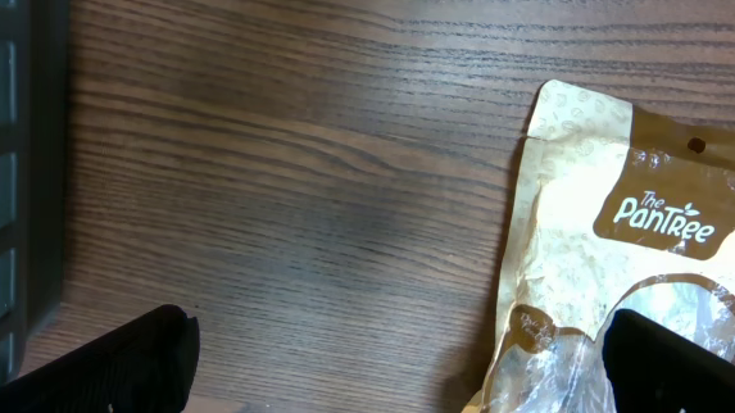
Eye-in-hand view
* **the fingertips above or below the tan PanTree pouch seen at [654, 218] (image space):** Below.
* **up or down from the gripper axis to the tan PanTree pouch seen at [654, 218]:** Down.
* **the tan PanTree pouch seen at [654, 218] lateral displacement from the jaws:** 13 centimeters right.
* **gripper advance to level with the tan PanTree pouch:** 10 centimeters.
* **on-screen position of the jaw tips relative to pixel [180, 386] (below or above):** Above.
